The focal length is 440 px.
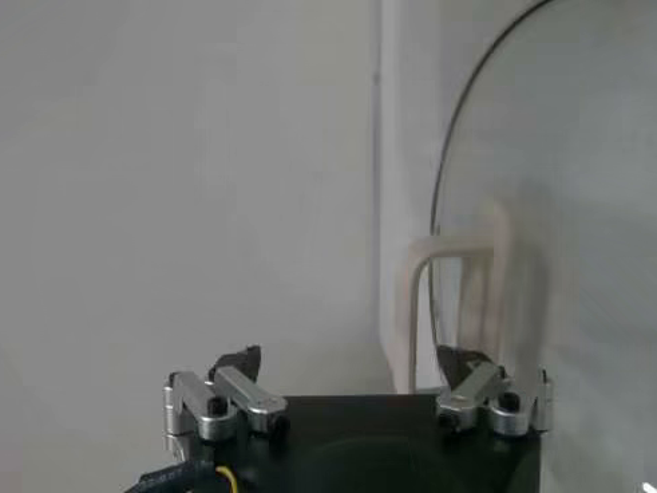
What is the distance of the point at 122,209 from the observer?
1.720 ft

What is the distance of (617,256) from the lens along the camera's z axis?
0.166m

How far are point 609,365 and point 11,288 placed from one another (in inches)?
24.65

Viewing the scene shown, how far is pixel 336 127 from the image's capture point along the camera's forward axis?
52.0 cm

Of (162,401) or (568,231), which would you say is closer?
(568,231)

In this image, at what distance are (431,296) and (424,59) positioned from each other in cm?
19.0

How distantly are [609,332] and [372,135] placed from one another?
15.54 inches

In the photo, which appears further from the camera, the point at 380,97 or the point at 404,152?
the point at 380,97

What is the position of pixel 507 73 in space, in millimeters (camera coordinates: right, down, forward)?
(95, -92, 233)

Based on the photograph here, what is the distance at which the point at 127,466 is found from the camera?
2.056 ft

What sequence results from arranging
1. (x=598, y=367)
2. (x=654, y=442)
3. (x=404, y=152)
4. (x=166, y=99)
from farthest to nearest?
(x=166, y=99) → (x=404, y=152) → (x=598, y=367) → (x=654, y=442)

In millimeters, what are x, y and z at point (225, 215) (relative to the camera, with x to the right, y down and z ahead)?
(-126, -38, 537)

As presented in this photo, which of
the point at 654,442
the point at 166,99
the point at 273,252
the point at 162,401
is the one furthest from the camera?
the point at 162,401

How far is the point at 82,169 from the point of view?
19.95 inches

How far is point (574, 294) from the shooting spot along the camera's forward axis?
0.190 meters

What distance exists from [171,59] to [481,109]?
0.365m

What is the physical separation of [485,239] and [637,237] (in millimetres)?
56

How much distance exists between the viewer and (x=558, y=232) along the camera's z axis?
0.199 m

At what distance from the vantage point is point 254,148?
1.701 feet

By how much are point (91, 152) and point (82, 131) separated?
0.93 inches

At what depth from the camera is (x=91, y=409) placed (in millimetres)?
596

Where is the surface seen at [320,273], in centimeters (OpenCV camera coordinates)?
(-1.0, 3.5, 56.9)

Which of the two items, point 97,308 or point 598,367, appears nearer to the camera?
point 598,367
